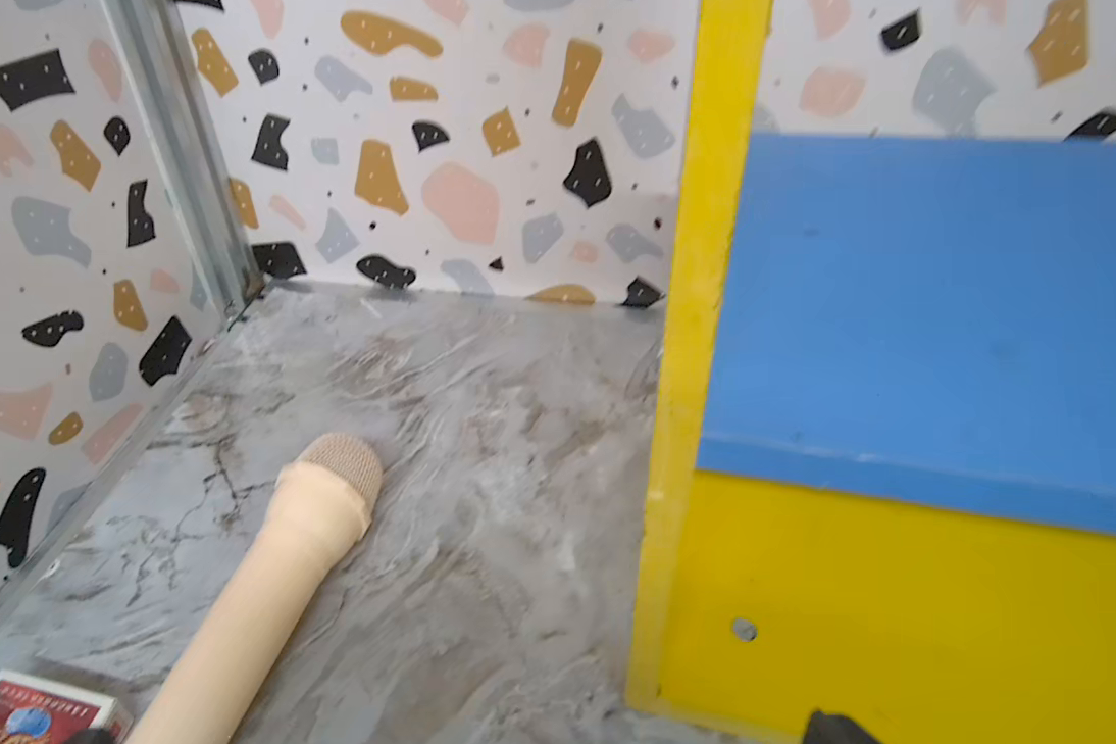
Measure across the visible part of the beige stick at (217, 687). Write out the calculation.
Physical span ≈ 3.2 cm
Opposite edges: (176, 663), (249, 705)
Span in the image = sqrt((249 - 176)^2 + (705 - 663)^2) = 84 px
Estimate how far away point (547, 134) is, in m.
0.450
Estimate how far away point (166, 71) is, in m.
0.460
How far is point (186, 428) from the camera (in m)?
0.426
